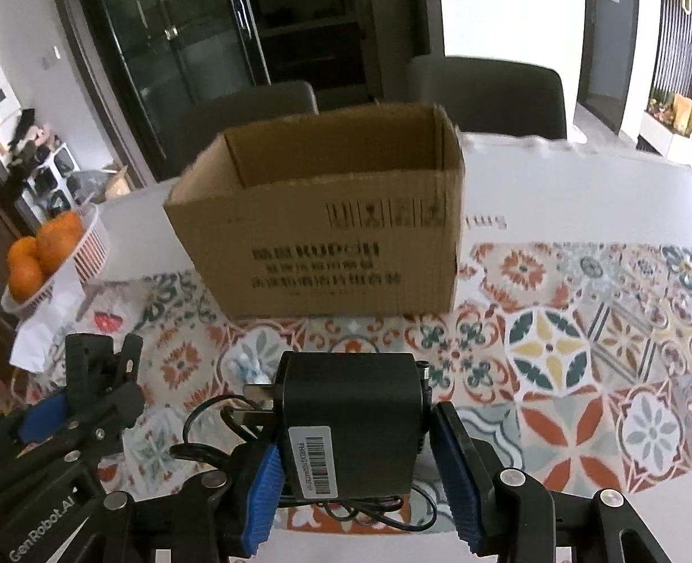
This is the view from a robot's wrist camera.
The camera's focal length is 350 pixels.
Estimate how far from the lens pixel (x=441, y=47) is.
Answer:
~1087mm
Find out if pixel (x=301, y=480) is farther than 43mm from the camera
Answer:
yes
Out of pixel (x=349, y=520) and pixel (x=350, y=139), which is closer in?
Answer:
pixel (x=349, y=520)
